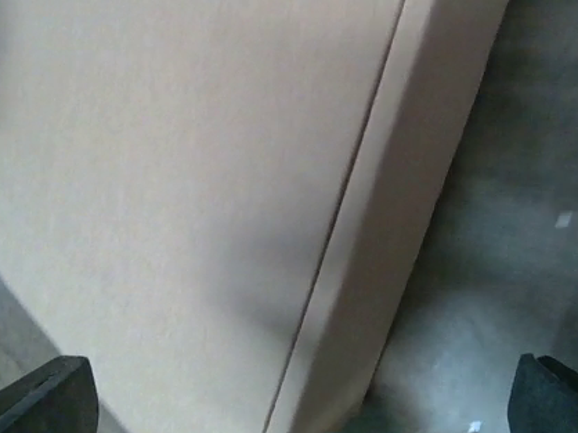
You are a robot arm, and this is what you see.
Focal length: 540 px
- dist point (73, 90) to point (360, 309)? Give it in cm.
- 10.7 cm
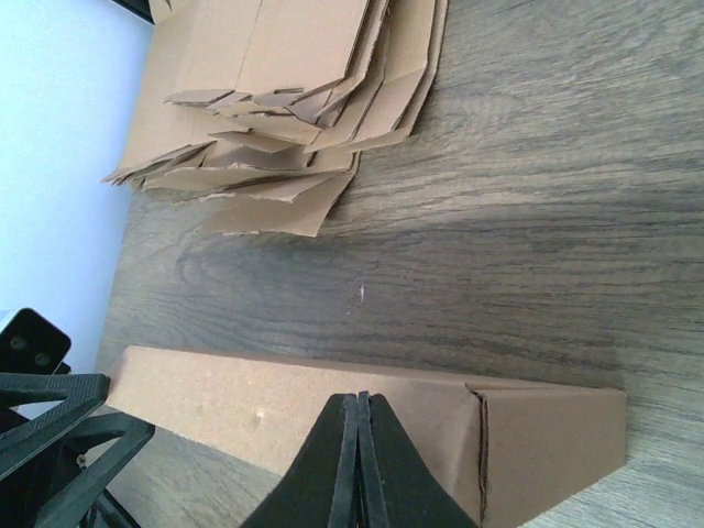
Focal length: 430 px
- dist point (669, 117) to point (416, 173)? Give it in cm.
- 13.8 cm
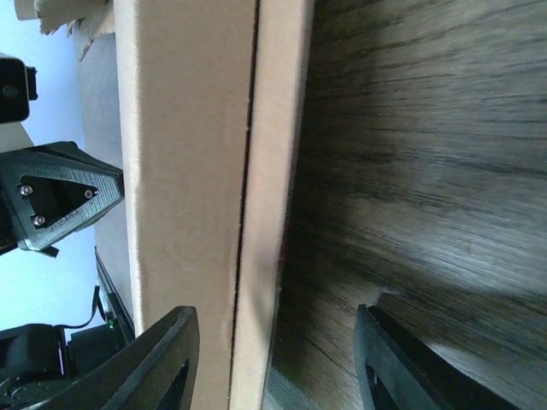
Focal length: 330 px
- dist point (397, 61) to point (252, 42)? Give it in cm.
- 3.8 cm
